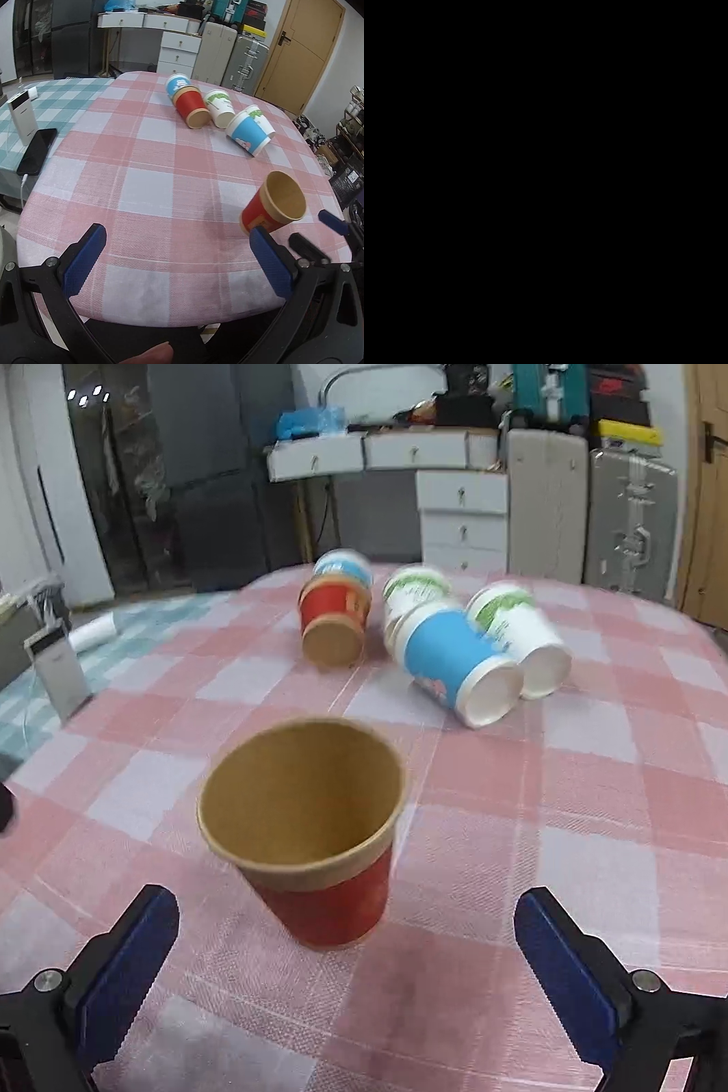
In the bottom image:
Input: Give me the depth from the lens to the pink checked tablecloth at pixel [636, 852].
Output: 194mm.
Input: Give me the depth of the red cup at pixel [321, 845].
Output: 195mm.
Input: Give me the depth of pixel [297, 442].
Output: 1433mm.
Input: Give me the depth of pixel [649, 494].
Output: 1077mm.
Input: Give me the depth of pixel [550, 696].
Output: 320mm.
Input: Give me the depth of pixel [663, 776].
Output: 239mm.
